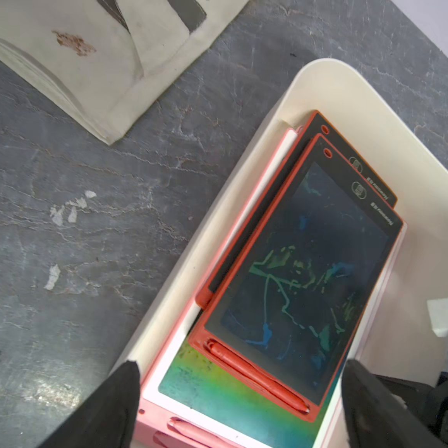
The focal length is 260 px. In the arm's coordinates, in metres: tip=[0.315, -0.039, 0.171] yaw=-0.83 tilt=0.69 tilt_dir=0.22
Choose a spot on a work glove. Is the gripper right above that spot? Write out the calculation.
Work glove: at (100, 60)
Going straight down, the gripper lands at: (178, 318)
Gap right in the picture ≈ -0.066 m
Gap up in the picture ≈ 0.200 m
Picture right, in the arm's axes = (cos(yaw), sin(yaw)) = (cos(-0.83), sin(-0.83)) = (0.675, -0.738)
Picture up, in the arm's axes = (-sin(yaw), cos(yaw)) = (0.738, 0.675)
Move = gap right × picture right + gap up × picture up = -0.066 × (0.675, -0.738) + 0.200 × (0.738, 0.675) = (0.103, 0.184) m
Goal = tip + move = (0.315, -0.039) + (0.103, 0.184) = (0.418, 0.145) m
Length of the move = √(0.103² + 0.184²) = 0.211 m
Lined up (within 0.02 m)? 0.211 ≥ 0.02, so no
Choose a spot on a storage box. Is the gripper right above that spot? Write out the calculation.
Storage box: at (361, 104)
Going straight down, the gripper lands at: (178, 318)
Gap right in the picture ≈ 0.151 m
Gap up in the picture ≈ 0.170 m
Picture right, in the arm's axes = (cos(yaw), sin(yaw)) = (cos(-0.83), sin(-0.83)) = (0.675, -0.738)
Picture up, in the arm's axes = (-sin(yaw), cos(yaw)) = (0.738, 0.675)
Move = gap right × picture right + gap up × picture up = 0.151 × (0.675, -0.738) + 0.170 × (0.738, 0.675) = (0.227, 0.003) m
Goal = tip + move = (0.315, -0.039) + (0.227, 0.003) = (0.542, -0.036) m
Length of the move = √(0.227² + 0.003²) = 0.227 m
Lined up (within 0.02 m)? 0.227 ≥ 0.02, so no
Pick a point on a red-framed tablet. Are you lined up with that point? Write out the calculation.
Red-framed tablet: at (297, 273)
Going straight down, the gripper lands at: (178, 318)
Gap right in the picture ≈ 0.096 m
Gap up in the picture ≈ 0.030 m
Picture right, in the arm's axes = (cos(yaw), sin(yaw)) = (cos(-0.83), sin(-0.83)) = (0.675, -0.738)
Picture up, in the arm's axes = (-sin(yaw), cos(yaw)) = (0.738, 0.675)
Move = gap right × picture right + gap up × picture up = 0.096 × (0.675, -0.738) + 0.030 × (0.738, 0.675) = (0.087, -0.051) m
Goal = tip + move = (0.315, -0.039) + (0.087, -0.051) = (0.402, -0.090) m
Length of the move = √(0.087² + (-0.051)²) = 0.101 m
Lined up (within 0.02 m)? 0.101 ≥ 0.02, so no
